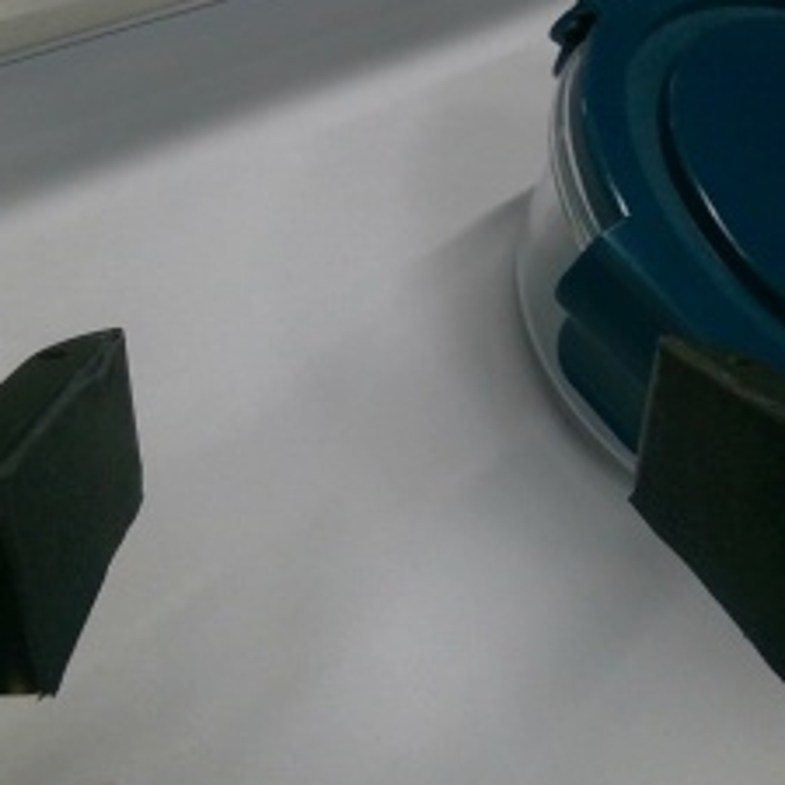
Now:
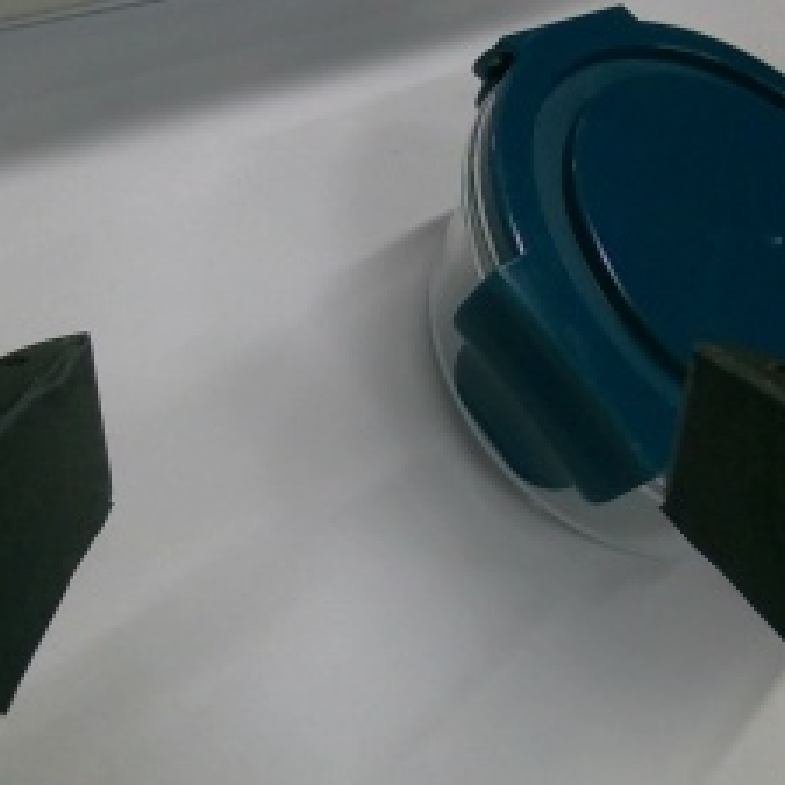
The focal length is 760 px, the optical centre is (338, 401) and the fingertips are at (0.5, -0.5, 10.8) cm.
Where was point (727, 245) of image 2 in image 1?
out of view
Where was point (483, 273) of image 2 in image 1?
[583, 242]
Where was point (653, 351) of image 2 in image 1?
[777, 308]
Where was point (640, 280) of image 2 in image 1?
[756, 235]
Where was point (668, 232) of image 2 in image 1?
[781, 183]
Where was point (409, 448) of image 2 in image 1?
[504, 435]
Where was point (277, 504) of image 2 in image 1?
[367, 496]
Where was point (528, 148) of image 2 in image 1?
[621, 108]
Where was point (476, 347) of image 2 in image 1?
[579, 318]
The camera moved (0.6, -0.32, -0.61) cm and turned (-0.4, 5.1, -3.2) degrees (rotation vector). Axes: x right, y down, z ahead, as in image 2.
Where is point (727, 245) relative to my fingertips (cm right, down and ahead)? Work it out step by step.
Match in image 1: out of view, so can't triangulate
Depth ≈ 17.4 cm
Right of the camera = (x - centre x) * depth / focal length = (727 - 338) * 17.4 / 760 = 8.9 cm
Down from the camera = (y - centre y) * depth / focal length = (245 - 401) * 17.4 / 760 = -3.6 cm
From the fingertips = (right, down, depth) - fingertips = (8.9, -3.6, 17.4) - (0.5, -0.5, 10.8) = (8.4, -3.1, 6.6) cm
Would the fingertips close on that exact spot? no
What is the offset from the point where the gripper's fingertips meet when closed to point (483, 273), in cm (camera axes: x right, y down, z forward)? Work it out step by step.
Match in image 1: (583, 242)
Lens distortion: small
Without the rotation = (583, 242) rotated by (0.4, -5.1, 3.2) degrees = (519, 252)
Shift in x = 519 - 483 = 36 px
Pixels from centre = 519 - 338 = 181 px
Depth = (focal length * move right - pixels from centre * move ahead) / shift = (760 * 0.6 - 181 * (-0.61)) / 36 = (456 - (-110.41)) / 36 = 566.41 / 36 = 15.7 cm
Right of the camera = (x - centre x) * depth / focal length = (483 - 338) * 15.7 / 760 = 3.0 cm
Down from the camera = (y - centre y) * depth / focal length = (273 - 401) * 15.7 / 760 = -2.6 cm
From the fingertips = (right, down, depth) - fingertips = (3.0, -2.6, 15.7) - (0.5, -0.5, 10.8) = (2.5, -2.1, 4.9) cm
Would the fingertips close on that exact spot? no
